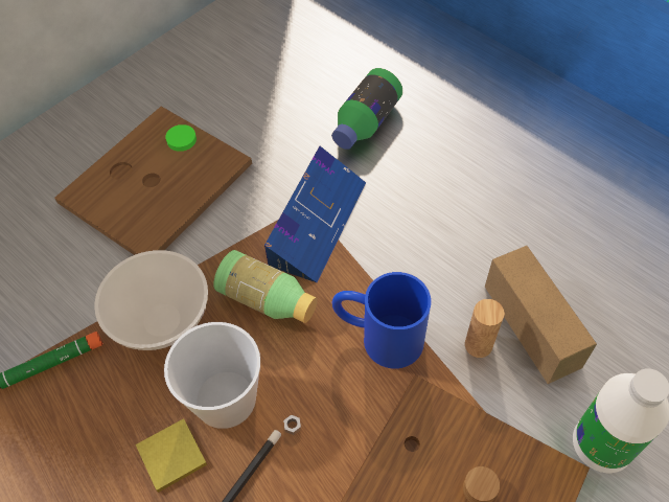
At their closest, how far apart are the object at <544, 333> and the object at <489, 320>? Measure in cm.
3 centimetres
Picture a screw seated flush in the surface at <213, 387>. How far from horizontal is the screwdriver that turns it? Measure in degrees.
90°
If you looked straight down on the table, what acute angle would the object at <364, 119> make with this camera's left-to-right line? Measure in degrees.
59°
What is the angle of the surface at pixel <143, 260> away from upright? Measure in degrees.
20°
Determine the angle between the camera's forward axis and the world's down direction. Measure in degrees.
33°
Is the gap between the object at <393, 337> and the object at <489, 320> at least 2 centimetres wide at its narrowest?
Yes
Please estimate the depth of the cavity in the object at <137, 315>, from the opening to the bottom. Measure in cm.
5 centimetres
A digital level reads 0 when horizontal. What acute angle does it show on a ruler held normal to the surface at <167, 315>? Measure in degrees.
90°
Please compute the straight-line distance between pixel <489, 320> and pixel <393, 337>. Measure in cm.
10 centimetres
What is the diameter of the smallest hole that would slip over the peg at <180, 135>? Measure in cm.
4 centimetres
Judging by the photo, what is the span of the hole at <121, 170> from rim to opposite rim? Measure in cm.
3 centimetres
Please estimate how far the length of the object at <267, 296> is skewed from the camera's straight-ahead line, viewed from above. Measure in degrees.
59°
